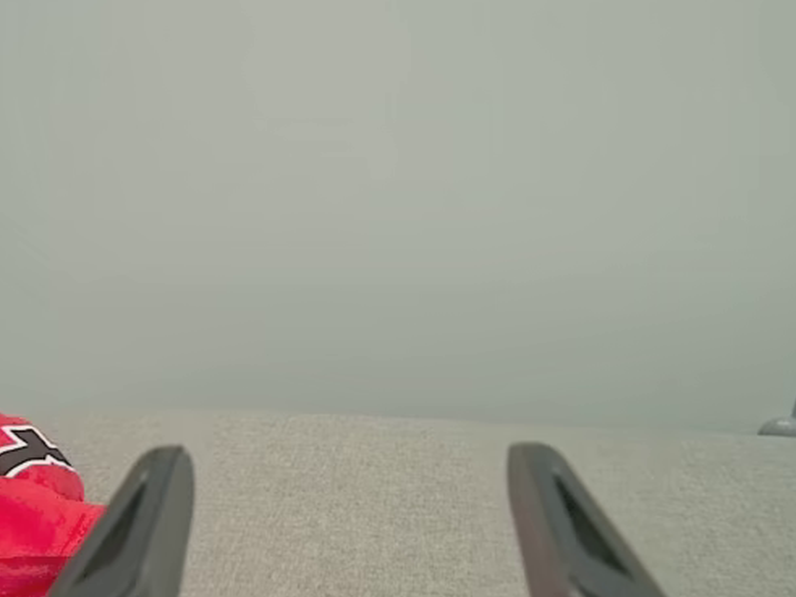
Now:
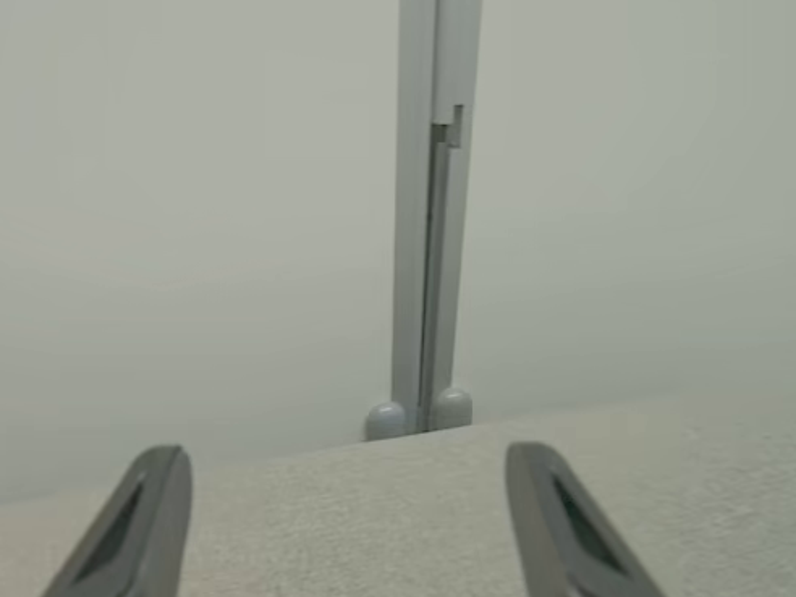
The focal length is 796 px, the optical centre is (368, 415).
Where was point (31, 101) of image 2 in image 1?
[538, 92]
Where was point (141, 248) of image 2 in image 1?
[594, 230]
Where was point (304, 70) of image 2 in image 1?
[790, 85]
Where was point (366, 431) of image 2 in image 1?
[756, 439]
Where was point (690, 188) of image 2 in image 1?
out of view
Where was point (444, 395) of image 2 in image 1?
out of view
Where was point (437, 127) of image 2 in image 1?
out of view
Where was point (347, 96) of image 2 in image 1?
out of view
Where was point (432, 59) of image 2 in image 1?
out of view
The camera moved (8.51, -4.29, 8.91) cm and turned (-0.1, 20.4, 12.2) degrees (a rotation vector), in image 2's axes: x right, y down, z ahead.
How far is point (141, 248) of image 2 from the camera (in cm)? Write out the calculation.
Match in image 1: (594, 230)
Lens distortion: small
Corrected for the turn = (594, 230) rotated by (0.1, -20.4, -12.2) degrees = (264, 221)
Parallax in x = 264 - 141 = 123 px
Pixels from centre = 264 - 368 = -104 px
Depth = (focal length · move right - pixels from centre · move ahead) / parallax = (796 · 8.51 - (-104) · 8.91) / 123 = (6773.96 - (-926.64)) / 123 = 7700.6 / 123 = 62.6 cm
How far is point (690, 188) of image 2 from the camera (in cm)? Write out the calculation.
Match in image 1: out of view, so can't triangulate
Depth ≈ 75.2 cm
